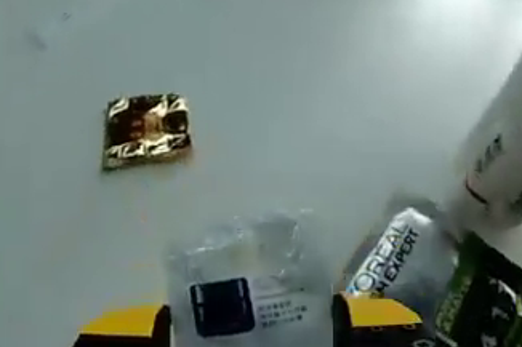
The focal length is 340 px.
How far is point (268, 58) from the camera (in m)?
0.287
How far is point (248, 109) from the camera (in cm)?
25.2
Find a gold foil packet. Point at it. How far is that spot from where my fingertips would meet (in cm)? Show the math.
Where the fingertips would meet: at (231, 276), depth ≈ 12.4 cm
Gold foil packet: at (146, 125), depth ≈ 24.1 cm
Forward = object depth − fingertip depth = 24.1 − 12.4 = 11.7 cm
Right of the fingertips ≈ -6.4 cm
Down from the fingertips ≈ -6.5 cm
Distance = √(forward² + right² + down²) = √(11.7² + (-6.4)² + (-6.5)²) = 14.8 cm
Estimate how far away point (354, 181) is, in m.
0.217
